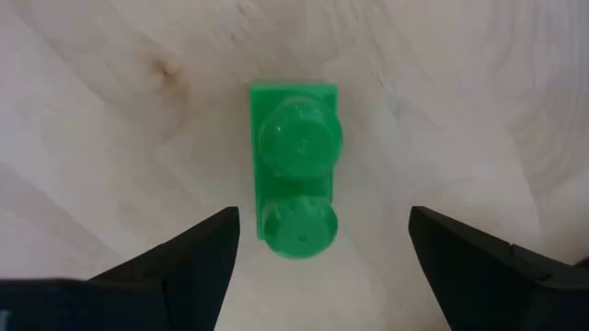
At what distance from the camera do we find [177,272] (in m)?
0.063

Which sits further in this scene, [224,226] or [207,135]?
[207,135]

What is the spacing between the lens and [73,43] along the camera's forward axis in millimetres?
105

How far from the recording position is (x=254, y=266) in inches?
6.02

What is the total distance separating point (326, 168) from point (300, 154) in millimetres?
10

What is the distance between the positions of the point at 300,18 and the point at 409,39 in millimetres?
45

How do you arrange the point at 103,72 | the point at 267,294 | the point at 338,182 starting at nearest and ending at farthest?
the point at 103,72, the point at 338,182, the point at 267,294

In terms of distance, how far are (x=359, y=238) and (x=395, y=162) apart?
0.044m

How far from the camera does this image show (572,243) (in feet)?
0.579

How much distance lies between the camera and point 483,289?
0.070m

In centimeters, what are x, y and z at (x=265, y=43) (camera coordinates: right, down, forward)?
(-1.2, -4.7, 11.4)

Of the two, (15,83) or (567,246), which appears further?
(567,246)

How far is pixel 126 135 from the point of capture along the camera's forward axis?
120mm

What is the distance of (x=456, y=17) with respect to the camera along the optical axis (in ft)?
0.390

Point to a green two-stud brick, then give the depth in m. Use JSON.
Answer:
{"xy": [294, 165], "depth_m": 0.094}

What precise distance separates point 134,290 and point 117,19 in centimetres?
9.8

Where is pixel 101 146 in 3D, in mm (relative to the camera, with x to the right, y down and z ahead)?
(-79, -8, 120)

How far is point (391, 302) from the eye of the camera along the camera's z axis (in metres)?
0.176
